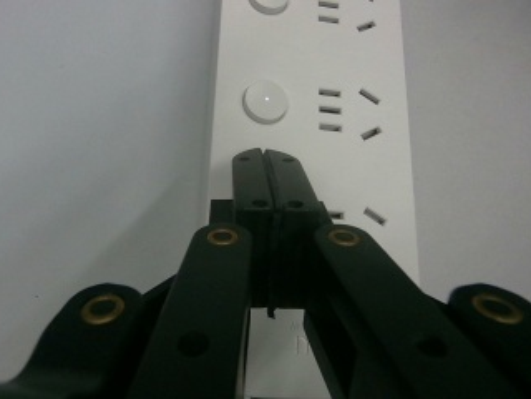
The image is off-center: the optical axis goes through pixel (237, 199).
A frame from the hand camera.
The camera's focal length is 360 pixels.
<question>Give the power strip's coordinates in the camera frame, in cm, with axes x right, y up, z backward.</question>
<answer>(2.6, 5.2, -12.7)</answer>
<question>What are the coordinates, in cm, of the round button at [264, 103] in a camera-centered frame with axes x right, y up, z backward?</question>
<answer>(0.9, 3.1, -11.9)</answer>
